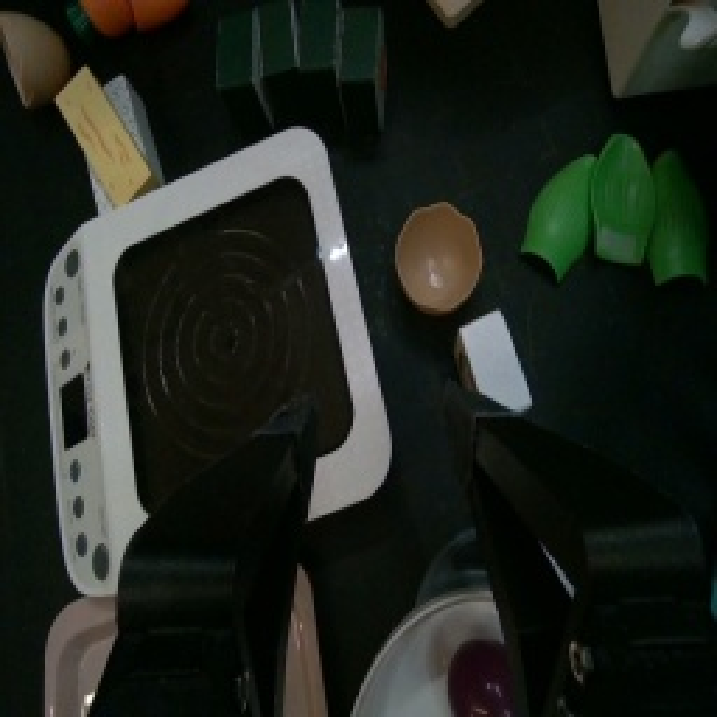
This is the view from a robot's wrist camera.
Q1. distance from the brown bowl located at column 441, row 259 to the spot at column 527, row 175?
(1) 7 centimetres (2) 15 centimetres (3) 21 centimetres (4) 10 centimetres
A1. (1)

Q2. distance from the spot at column 177, row 144 to the white scale located at column 208, row 326?
(1) 12 centimetres (2) 24 centimetres (3) 6 centimetres (4) 49 centimetres
A2. (1)

Q3. distance from the spot at column 553, row 147 to the spot at column 345, row 449?
(1) 18 centimetres (2) 12 centimetres
A3. (1)

Q4. distance from the spot at column 651, row 295 to the spot at column 589, row 382?
(1) 1 centimetre (2) 5 centimetres (3) 3 centimetres (4) 2 centimetres
A4. (2)

Q5. How far into the scene is the white scale located at column 208, row 326, counting from the camera?
(1) 23 centimetres (2) 35 centimetres
A5. (1)

